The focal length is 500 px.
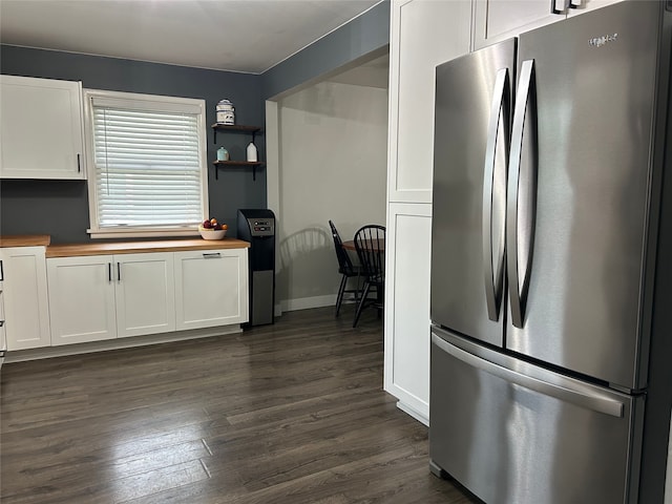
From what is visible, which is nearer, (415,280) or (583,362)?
(583,362)

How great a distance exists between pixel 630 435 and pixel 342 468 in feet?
4.25

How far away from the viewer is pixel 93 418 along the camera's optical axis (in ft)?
9.20

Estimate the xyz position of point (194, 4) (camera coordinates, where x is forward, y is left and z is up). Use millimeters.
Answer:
(3150, 891, 1560)

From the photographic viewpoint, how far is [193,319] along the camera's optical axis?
4.29m

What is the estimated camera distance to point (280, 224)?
17.6 feet

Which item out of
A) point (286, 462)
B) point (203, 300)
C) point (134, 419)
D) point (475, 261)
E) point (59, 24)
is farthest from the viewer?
point (203, 300)

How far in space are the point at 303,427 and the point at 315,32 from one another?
109 inches

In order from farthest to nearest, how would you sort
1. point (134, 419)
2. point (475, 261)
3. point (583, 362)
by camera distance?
1. point (134, 419)
2. point (475, 261)
3. point (583, 362)

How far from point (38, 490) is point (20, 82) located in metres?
3.05

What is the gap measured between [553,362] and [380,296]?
11.8 feet

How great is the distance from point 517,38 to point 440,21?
0.87m

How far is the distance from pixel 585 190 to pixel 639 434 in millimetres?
712

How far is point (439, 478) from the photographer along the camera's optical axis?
2234mm

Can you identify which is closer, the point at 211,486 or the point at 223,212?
the point at 211,486

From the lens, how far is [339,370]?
3572 mm

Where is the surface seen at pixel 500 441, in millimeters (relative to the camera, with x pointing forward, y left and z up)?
(1811, -596, -687)

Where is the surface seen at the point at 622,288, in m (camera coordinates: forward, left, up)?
(1.39, -0.80, -0.10)

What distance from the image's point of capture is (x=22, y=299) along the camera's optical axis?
3.63 metres

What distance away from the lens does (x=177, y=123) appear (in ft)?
15.5

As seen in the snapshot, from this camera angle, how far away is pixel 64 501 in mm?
2055

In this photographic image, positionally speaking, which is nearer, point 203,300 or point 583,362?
point 583,362

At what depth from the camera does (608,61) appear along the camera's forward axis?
4.58ft
